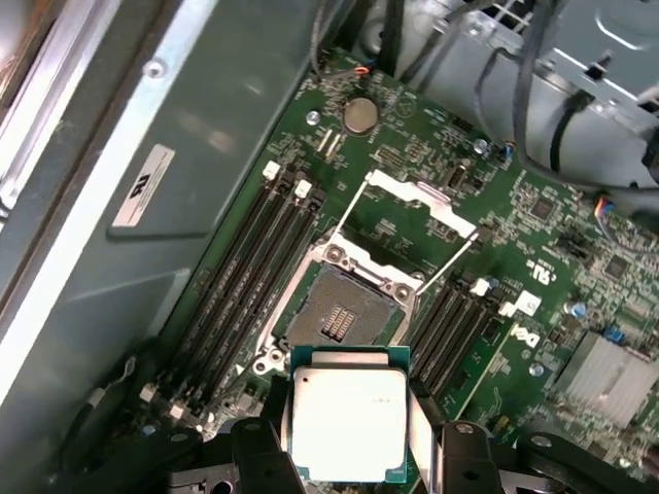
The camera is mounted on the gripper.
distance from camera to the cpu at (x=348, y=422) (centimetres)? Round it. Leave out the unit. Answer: 15
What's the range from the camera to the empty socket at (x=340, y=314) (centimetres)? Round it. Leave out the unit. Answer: 25
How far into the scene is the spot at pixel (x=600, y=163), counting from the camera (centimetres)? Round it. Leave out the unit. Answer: 26
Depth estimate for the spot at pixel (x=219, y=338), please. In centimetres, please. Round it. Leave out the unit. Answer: 25
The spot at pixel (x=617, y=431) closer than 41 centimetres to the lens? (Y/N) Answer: Y
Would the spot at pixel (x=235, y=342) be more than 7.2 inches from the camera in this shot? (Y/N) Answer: Y
